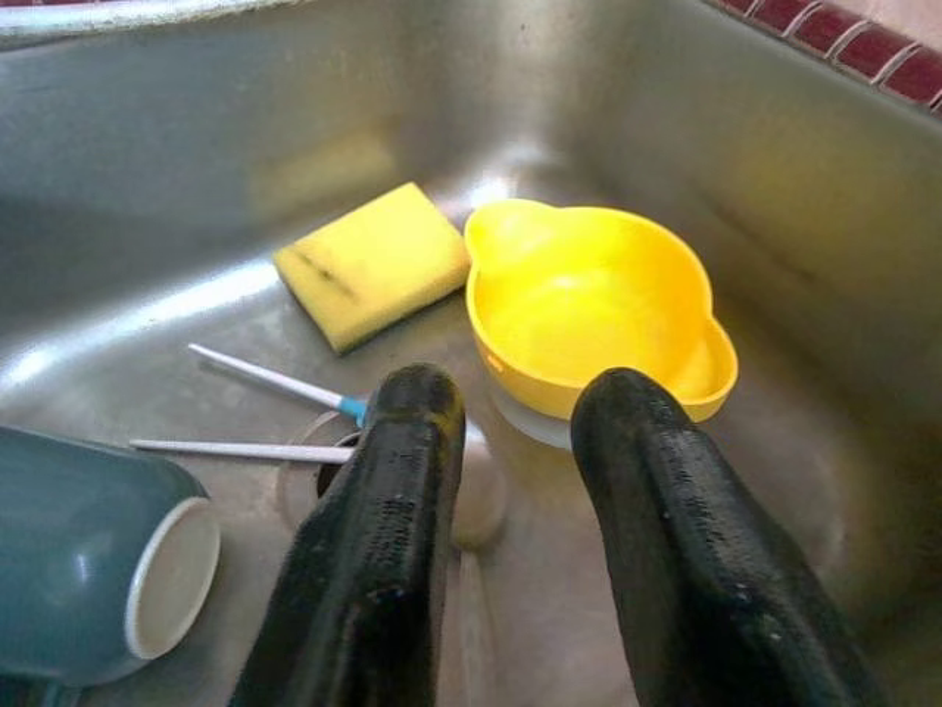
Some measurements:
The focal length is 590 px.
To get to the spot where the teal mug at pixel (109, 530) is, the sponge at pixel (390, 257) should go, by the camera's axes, 7 cm left, 10 cm down and 12 cm back.
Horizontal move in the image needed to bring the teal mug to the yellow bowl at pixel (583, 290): right.
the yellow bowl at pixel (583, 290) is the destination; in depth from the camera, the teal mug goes farther
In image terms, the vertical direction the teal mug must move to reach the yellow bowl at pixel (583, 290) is up.
